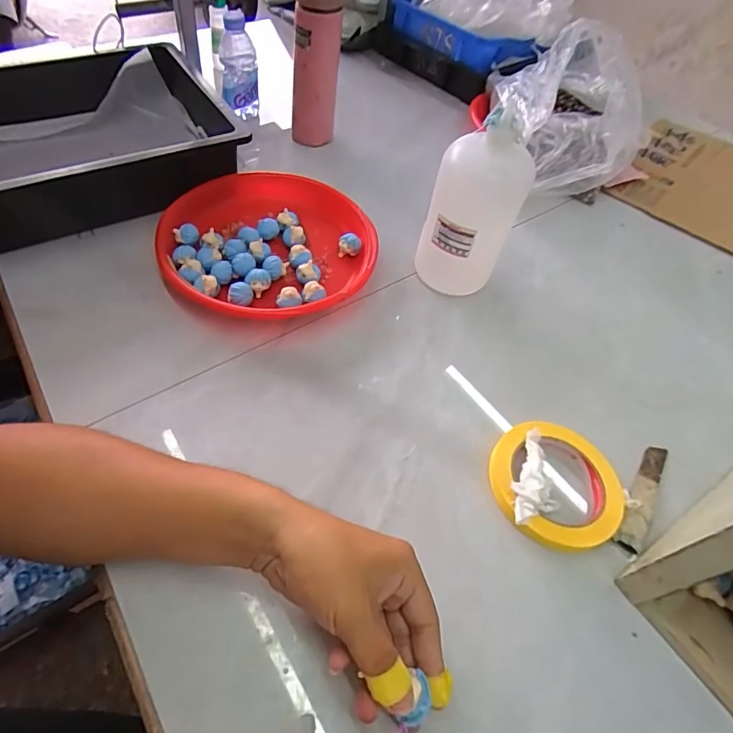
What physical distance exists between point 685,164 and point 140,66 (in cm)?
88.9

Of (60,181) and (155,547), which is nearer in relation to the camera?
(155,547)

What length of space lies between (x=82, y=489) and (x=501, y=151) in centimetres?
45.8

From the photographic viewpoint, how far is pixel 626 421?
52.1 centimetres

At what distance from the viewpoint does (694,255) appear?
694 millimetres

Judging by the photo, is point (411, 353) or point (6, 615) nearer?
point (411, 353)

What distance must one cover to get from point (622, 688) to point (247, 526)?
0.287 m

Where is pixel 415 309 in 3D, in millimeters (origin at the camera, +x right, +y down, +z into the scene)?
(54, -68, 568)

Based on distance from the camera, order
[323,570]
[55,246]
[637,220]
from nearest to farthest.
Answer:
[323,570] → [55,246] → [637,220]

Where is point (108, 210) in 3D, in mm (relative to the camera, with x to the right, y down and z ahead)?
(-321, -194, 564)

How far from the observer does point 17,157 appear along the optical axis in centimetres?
60.9

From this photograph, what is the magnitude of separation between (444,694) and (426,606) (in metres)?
0.049

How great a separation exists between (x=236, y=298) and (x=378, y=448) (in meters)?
0.216

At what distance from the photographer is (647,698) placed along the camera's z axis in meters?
0.390

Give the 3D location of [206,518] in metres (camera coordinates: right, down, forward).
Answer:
(-0.111, 0.102, 0.343)

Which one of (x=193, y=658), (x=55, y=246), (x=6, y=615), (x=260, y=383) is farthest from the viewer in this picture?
(x=6, y=615)

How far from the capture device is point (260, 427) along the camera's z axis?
46.3 centimetres

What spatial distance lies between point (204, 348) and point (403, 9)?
81.3 centimetres

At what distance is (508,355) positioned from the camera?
21.76 inches

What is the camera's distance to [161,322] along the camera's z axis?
1.697ft

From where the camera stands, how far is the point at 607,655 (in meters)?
0.401

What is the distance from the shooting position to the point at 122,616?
36.5cm
